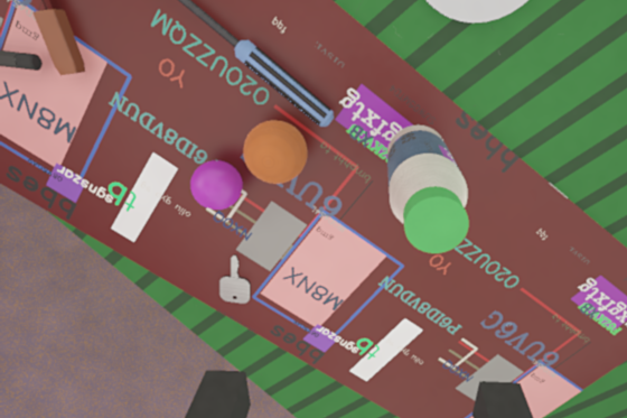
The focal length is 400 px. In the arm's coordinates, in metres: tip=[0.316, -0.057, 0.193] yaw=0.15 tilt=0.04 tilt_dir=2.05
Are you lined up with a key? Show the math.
Key: pixel (235, 285)
Where the gripper would land: (371, 179)
Gap right in the picture ~ -0.114 m
Gap up in the picture ~ -0.099 m
Picture right, in the arm's axes = (cos(yaw), sin(yaw)) = (cos(0.15), sin(0.15)) = (0.989, 0.149)
Picture up, in the arm's axes = (-sin(yaw), cos(yaw)) = (-0.149, 0.989)
Move = gap right * picture right + gap up * picture up = -0.114 * (0.989, 0.149) + (-0.099) * (-0.149, 0.989) = (-0.098, -0.115) m
Target = tip + move = (0.316, -0.057) + (-0.098, -0.115) = (0.218, -0.172) m
Length of the move = sqrt((-0.098)**2 + (-0.115)**2) = 0.151 m
Lined up (within 0.02 m)? 0.151 >= 0.02, so no
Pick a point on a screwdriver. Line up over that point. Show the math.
Screwdriver: pixel (253, 57)
Where the gripper would land: (371, 179)
Gap right in the picture ~ -0.078 m
Gap up in the picture ~ 0.086 m
Picture right, in the arm's axes = (cos(yaw), sin(yaw)) = (cos(0.15), sin(0.15)) = (0.989, 0.149)
Picture up, in the arm's axes = (-sin(yaw), cos(yaw)) = (-0.149, 0.989)
Move = gap right * picture right + gap up * picture up = -0.078 * (0.989, 0.149) + 0.086 * (-0.149, 0.989) = (-0.090, 0.073) m
Target = tip + move = (0.316, -0.057) + (-0.090, 0.073) = (0.226, 0.016) m
Length of the move = sqrt((-0.090)**2 + 0.073**2) = 0.116 m
Lined up before the move (within 0.02 m)? 0.116 >= 0.02, so no
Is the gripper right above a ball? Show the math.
Ball: pixel (274, 151)
Where the gripper would land: (371, 179)
Gap right in the picture ~ -0.062 m
Gap up in the picture ~ 0.033 m
Picture right, in the arm's axes = (cos(yaw), sin(yaw)) = (cos(0.15), sin(0.15)) = (0.989, 0.149)
Picture up, in the arm's axes = (-sin(yaw), cos(yaw)) = (-0.149, 0.989)
Move = gap right * picture right + gap up * picture up = -0.062 * (0.989, 0.149) + 0.033 * (-0.149, 0.989) = (-0.066, 0.023) m
Target = tip + move = (0.316, -0.057) + (-0.066, 0.023) = (0.250, -0.034) m
Length of the move = sqrt((-0.066)**2 + 0.023**2) = 0.070 m
Lined up (within 0.02 m)? 0.070 >= 0.02, so no
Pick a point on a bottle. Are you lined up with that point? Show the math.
Bottle: pixel (427, 189)
Where the gripper would land: (371, 179)
Gap right in the picture ~ 0.028 m
Gap up in the picture ~ 0.035 m, after correcting for the viewing angle (in raw pixels, the point is below the landing spot)
Picture right, in the arm's axes = (cos(yaw), sin(yaw)) = (cos(0.15), sin(0.15)) = (0.989, 0.149)
Picture up, in the arm's axes = (-sin(yaw), cos(yaw)) = (-0.149, 0.989)
Move = gap right * picture right + gap up * picture up = 0.028 * (0.989, 0.149) + 0.035 * (-0.149, 0.989) = (0.022, 0.039) m
Target = tip + move = (0.316, -0.057) + (0.022, 0.039) = (0.338, -0.018) m
Length of the move = sqrt(0.022**2 + 0.039**2) = 0.045 m
Lined up (within 0.02 m)? 0.045 >= 0.02, so no
